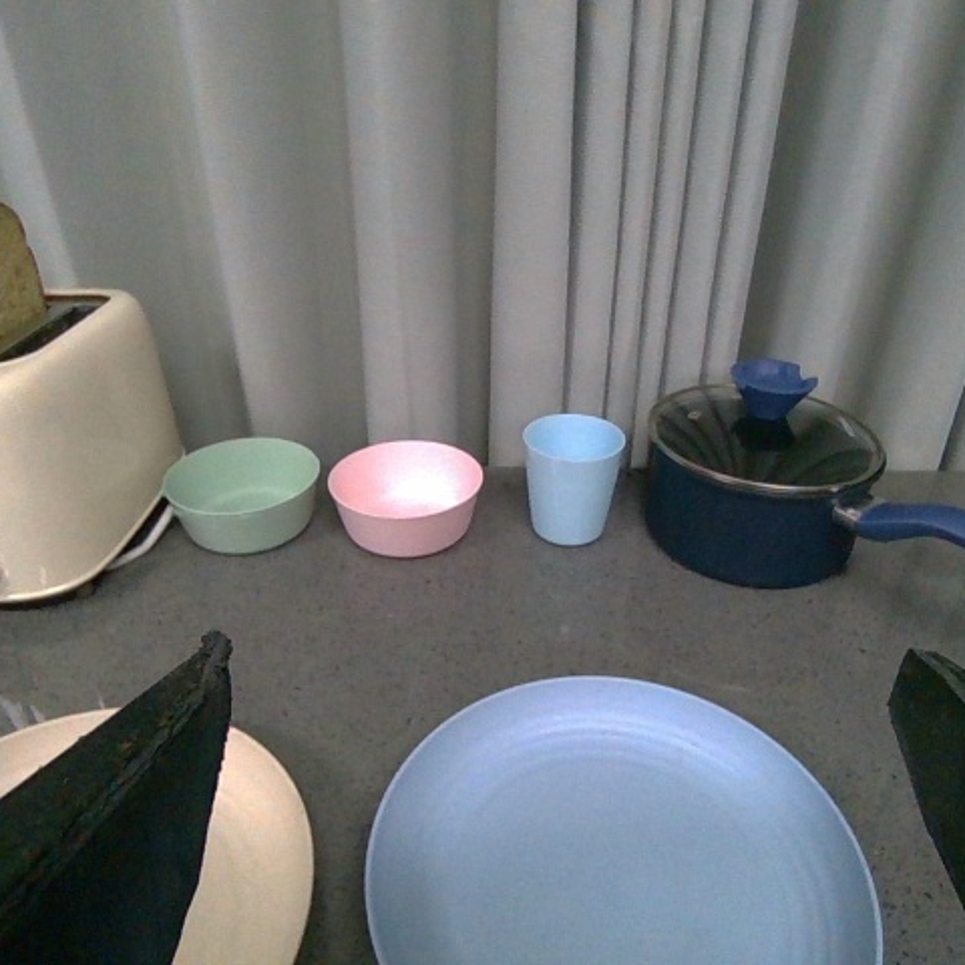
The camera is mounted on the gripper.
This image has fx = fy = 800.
- Find: distance between gripper tips and the cream-beige plate near (270, 847). [cm] Answer in a sentence.
- From the fingertips, the distance to the cream-beige plate near (270, 847) comes to 32.0 cm.
- gripper pushed 30 cm where it points... still short of the light blue plate near (620, 833)? Reply YES or NO.
- NO
- How far sideways must you move the gripper to be aligned with the light blue plate near (620, 833), in cm? Answer in a sentence.
- The left/right displacement of the light blue plate near (620, 833) relative to the tool tip is 5.6 cm to the right.
- How far is the light blue plate near (620, 833) displaced vertically from the end effector's aim, in the end effector frame, in cm? Answer in a sentence.
- To line the gripper up with the light blue plate near (620, 833) in its own frame, it must move 27.3 cm down.
